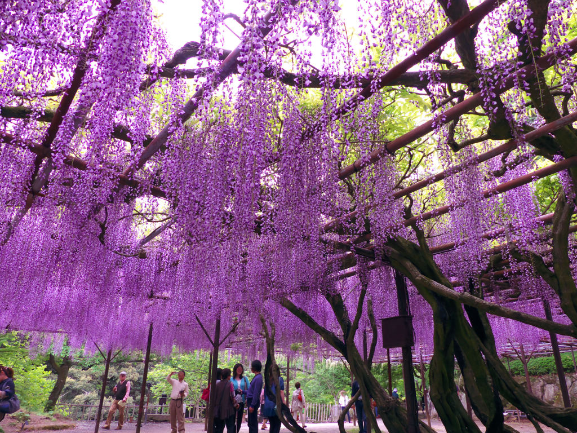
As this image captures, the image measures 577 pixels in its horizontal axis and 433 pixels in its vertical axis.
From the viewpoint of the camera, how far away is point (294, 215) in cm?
443

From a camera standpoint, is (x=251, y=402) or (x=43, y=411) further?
(x=43, y=411)

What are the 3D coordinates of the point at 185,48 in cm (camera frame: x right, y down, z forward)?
(-76, -123, 289)

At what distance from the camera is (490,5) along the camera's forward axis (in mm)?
2285

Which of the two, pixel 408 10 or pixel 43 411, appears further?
pixel 43 411

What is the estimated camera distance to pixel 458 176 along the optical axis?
4430 millimetres

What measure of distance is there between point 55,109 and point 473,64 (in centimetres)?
343

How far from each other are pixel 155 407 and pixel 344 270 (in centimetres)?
1092

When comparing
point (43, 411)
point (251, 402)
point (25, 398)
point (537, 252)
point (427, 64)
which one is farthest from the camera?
point (43, 411)

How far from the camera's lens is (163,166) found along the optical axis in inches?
159

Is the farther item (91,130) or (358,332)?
(358,332)

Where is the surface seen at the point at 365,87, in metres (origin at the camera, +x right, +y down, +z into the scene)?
(0.60, -1.00, 3.06)

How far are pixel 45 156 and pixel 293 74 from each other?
2411mm

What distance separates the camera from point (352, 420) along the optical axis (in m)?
15.5

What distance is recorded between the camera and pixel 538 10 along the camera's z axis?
2584mm

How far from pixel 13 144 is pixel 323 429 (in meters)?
9.86

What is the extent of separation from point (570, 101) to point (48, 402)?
1574cm

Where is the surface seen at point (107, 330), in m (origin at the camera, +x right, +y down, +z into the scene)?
(-4.73, 2.96, 10.30)

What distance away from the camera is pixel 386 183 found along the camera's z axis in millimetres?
4453

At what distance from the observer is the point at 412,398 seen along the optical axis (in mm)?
4512

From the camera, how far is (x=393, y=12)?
9.33ft

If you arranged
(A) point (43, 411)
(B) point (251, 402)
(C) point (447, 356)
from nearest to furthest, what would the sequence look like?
(C) point (447, 356)
(B) point (251, 402)
(A) point (43, 411)

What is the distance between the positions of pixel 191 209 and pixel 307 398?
52.8 ft
